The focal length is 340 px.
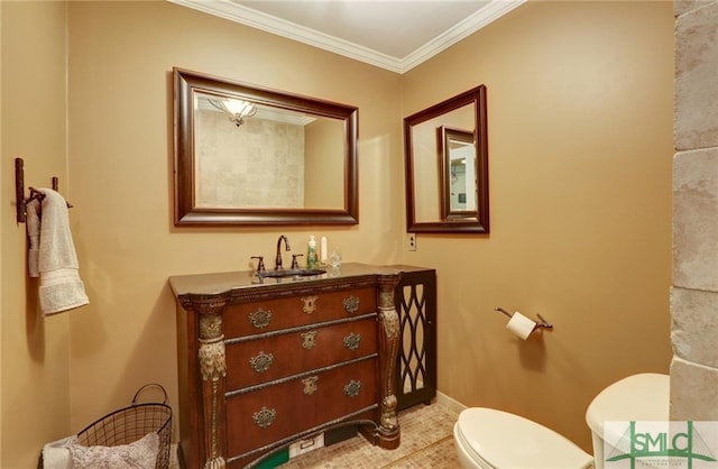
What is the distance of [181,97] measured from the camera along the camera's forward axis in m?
1.90

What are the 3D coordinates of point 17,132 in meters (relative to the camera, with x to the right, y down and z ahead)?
(-1.15, -0.34, 1.15)

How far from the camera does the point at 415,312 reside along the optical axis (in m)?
2.39

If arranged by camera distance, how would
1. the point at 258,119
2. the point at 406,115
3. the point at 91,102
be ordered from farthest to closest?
the point at 406,115, the point at 258,119, the point at 91,102

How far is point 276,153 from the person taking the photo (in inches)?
87.4

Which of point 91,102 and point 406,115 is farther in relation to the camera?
point 406,115

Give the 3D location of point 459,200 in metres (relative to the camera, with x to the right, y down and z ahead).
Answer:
(0.67, -0.23, 2.29)

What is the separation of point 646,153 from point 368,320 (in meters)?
1.50

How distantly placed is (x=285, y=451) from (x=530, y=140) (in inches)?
84.6

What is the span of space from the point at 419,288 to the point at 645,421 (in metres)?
1.57

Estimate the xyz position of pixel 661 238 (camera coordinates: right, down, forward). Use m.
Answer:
(1.23, 0.02, 1.39)

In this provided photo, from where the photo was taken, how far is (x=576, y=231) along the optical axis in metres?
1.68

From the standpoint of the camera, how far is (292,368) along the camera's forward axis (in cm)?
170

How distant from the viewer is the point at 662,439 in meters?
0.66

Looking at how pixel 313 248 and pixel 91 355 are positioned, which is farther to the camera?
pixel 313 248

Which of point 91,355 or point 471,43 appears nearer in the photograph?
point 91,355

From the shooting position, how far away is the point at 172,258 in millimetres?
1910

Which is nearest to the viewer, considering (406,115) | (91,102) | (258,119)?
(91,102)

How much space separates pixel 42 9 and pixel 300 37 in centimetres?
135

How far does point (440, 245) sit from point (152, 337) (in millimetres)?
1867

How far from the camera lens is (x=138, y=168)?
183 centimetres

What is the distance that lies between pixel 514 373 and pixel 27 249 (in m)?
2.34

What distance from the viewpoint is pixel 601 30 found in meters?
1.56
